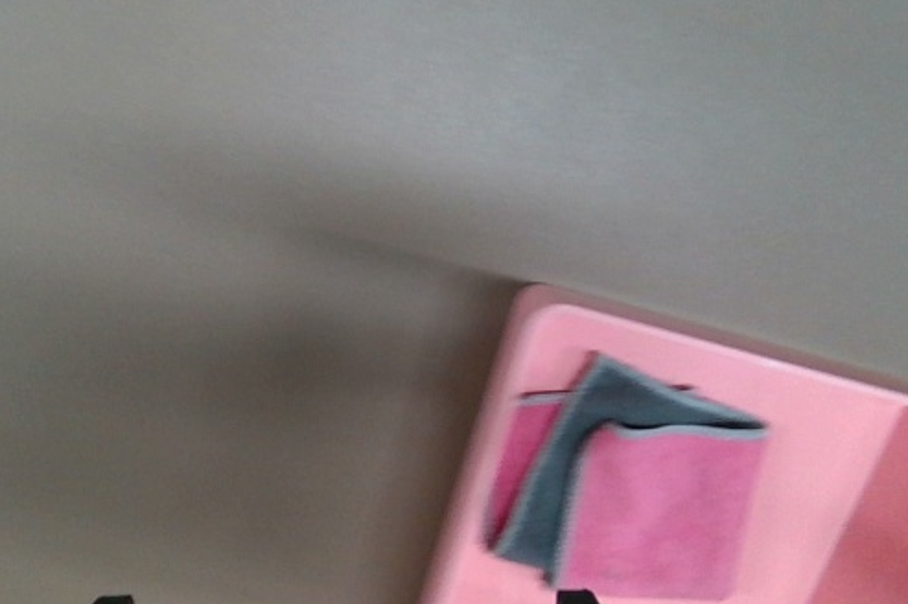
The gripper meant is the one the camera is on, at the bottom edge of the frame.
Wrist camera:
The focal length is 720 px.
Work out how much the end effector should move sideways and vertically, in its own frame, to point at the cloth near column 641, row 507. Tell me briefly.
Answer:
It's 0.155 m to the right and 0.064 m down.
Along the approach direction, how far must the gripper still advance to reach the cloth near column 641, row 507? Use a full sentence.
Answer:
The approach depth from the fingertips to the cloth near column 641, row 507 is about 0.241 m.
